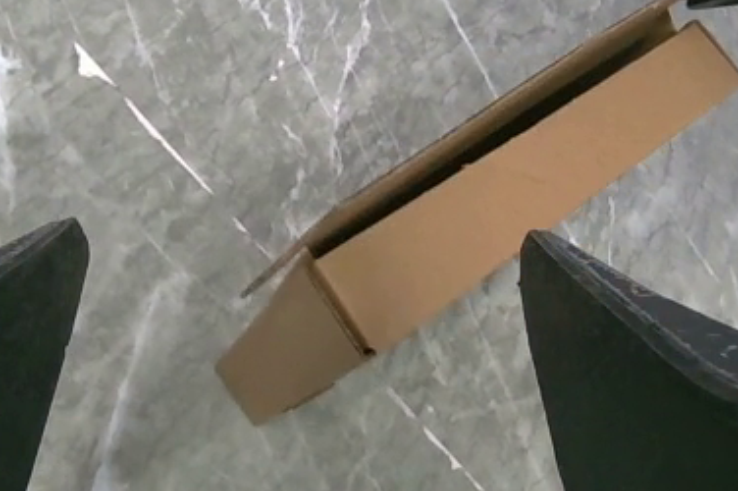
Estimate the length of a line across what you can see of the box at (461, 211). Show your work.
Actual size ≈ 23.4 cm
Edge pixels: (220, 373), (714, 43)
Size in pixels = √((714 − 220)² + (373 − 43)²) = 594 px
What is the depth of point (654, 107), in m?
0.273
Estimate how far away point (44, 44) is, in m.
0.364
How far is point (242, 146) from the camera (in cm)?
37.1
